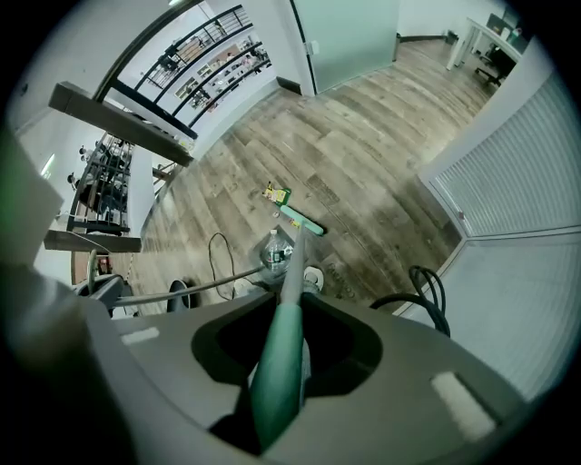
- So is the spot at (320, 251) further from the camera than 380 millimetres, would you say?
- Yes
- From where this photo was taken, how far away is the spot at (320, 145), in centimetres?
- 71.2 centimetres
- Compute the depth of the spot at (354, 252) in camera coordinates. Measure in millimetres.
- 618 millimetres
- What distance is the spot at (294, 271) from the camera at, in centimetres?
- 13.1 centimetres
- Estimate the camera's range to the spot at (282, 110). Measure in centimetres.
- 81.1 centimetres
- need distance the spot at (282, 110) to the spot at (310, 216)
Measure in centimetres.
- 82.6 centimetres
